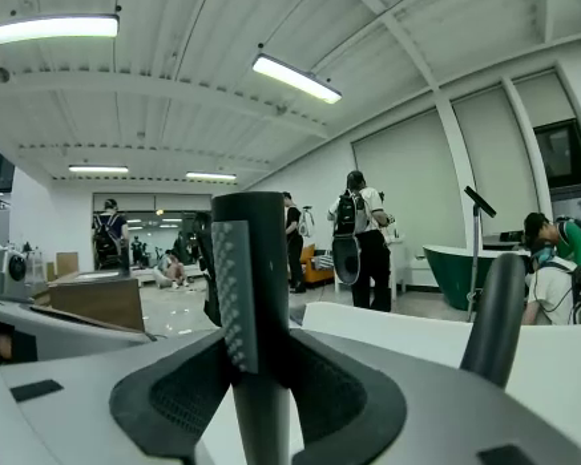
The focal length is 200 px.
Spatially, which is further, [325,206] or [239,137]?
[325,206]

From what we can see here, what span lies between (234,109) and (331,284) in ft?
10.547

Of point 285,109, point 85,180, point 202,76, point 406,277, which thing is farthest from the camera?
point 85,180

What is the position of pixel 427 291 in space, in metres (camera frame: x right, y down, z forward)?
(1.939, 0.817, 2.563)

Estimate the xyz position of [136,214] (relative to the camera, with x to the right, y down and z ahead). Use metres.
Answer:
(-3.778, -0.451, 4.088)

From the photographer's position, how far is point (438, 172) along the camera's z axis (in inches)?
99.38

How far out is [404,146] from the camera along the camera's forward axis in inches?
111.90

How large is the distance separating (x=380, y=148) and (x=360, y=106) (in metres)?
0.749

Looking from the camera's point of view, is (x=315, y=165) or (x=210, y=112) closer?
(x=210, y=112)

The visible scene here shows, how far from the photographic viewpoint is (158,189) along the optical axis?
438.5 cm

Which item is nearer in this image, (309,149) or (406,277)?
(406,277)

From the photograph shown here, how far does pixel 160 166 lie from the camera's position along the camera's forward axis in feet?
12.847

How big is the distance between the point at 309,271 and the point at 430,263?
6.097 ft

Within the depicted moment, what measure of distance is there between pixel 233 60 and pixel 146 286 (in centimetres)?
526.8

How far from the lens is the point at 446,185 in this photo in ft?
8.080

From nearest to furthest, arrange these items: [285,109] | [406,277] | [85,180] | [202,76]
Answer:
1. [202,76]
2. [285,109]
3. [406,277]
4. [85,180]

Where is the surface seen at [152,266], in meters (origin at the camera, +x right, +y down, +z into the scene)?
(-3.483, 0.880, 4.346)

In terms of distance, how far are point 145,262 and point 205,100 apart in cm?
416.9

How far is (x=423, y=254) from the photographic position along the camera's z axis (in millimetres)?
2764

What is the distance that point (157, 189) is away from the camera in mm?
4366

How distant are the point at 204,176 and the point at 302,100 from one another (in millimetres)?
2739

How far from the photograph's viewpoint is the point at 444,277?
1.909 metres

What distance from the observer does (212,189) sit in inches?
202.54
